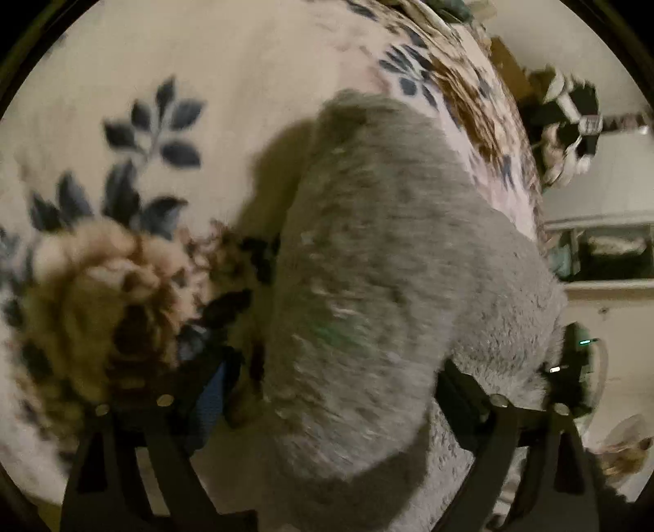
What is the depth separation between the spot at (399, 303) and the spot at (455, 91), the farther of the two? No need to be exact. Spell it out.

one hundred sixteen millimetres

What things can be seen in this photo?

A piece of fuzzy grey fabric, flower-patterned bedding, black gripper jaws, and some blurry items in the background on the right.

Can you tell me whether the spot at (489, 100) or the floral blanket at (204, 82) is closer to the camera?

the floral blanket at (204, 82)

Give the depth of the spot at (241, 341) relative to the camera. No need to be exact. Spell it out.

one hundred twenty-four millimetres

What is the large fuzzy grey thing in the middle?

a bunched piece of soft fabric

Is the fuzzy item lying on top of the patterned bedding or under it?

On

